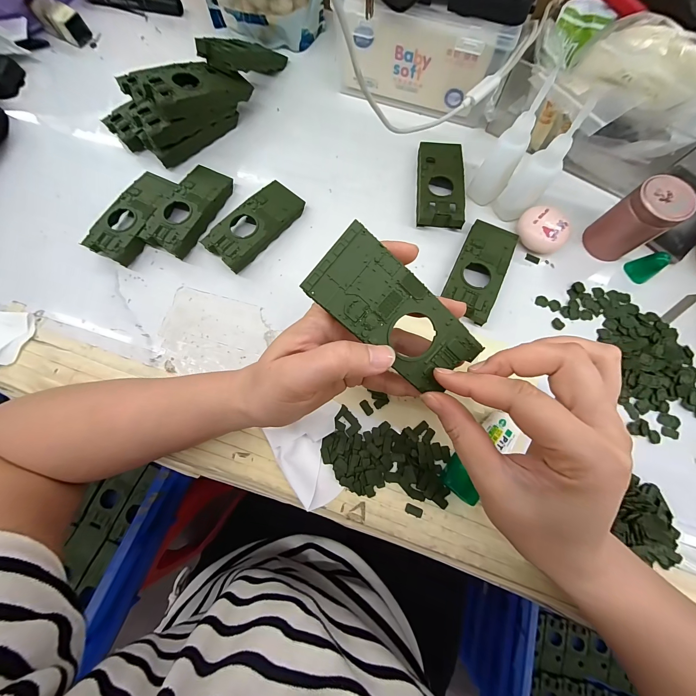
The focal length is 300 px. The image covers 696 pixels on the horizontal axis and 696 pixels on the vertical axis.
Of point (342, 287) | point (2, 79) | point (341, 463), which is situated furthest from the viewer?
point (2, 79)

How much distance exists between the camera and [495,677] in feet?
2.151

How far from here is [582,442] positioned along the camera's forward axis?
0.414 feet

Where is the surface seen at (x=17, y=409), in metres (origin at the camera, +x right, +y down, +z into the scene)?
(-0.232, 0.043, 0.208)

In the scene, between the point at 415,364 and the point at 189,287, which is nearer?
the point at 415,364

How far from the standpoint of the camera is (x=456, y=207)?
11.70 inches

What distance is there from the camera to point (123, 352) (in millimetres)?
285

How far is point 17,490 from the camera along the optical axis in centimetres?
18.8

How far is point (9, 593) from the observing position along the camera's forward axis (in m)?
0.148

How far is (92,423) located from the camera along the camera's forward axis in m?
0.200

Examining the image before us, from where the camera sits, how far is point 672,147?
0.264m

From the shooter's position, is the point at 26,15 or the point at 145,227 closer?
the point at 145,227

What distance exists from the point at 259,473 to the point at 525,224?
34.4 cm

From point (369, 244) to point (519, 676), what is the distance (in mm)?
906

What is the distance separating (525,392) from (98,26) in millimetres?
657

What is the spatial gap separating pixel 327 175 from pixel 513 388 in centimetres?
30.6

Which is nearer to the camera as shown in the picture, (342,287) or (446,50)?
(342,287)

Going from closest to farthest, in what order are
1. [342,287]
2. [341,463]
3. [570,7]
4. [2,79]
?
1. [342,287]
2. [341,463]
3. [570,7]
4. [2,79]

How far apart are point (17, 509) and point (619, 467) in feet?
1.091

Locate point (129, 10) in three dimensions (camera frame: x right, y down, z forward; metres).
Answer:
(-0.291, -0.450, 0.394)

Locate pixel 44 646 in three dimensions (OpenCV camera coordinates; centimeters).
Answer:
(-15.0, 14.8, 14.7)

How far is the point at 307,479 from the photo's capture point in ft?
0.821

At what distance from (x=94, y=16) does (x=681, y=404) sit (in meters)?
0.808
